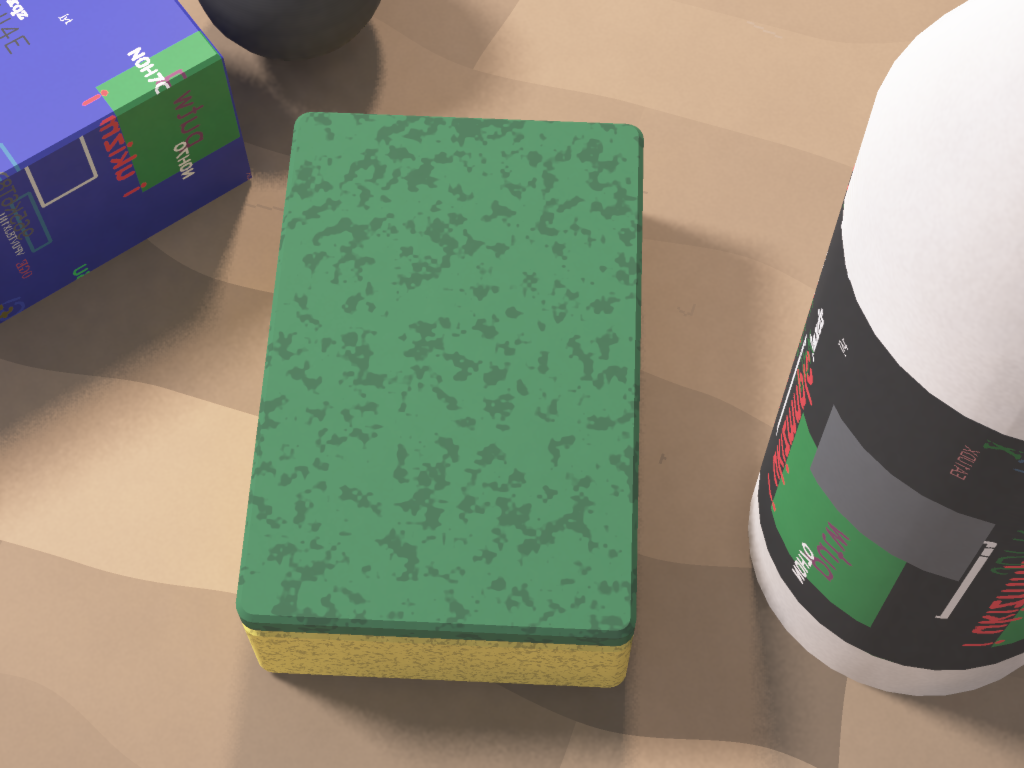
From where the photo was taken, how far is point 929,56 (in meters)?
0.209

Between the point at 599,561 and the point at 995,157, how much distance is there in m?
0.114

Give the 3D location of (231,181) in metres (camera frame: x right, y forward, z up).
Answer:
(-0.056, 0.350, 0.040)

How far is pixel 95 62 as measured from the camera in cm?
31.7

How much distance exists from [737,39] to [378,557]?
0.484 ft

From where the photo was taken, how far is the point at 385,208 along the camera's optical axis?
1.038ft

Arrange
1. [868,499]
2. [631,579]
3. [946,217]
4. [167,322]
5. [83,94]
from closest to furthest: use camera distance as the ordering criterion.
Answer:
[946,217], [868,499], [631,579], [83,94], [167,322]

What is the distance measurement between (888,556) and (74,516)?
0.149 meters

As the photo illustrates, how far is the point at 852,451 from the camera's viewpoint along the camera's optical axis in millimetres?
247

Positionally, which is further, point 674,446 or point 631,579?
point 674,446

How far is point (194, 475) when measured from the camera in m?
0.325

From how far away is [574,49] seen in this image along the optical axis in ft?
1.210

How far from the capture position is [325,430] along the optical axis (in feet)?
0.974

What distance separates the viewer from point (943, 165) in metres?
0.200

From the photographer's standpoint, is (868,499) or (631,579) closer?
(868,499)

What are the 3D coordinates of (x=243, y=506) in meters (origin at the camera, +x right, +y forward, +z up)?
(-0.049, 0.323, -0.022)

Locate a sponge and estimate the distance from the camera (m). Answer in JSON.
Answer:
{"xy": [451, 404], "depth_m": 0.299}

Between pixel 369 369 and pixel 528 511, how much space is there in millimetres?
38
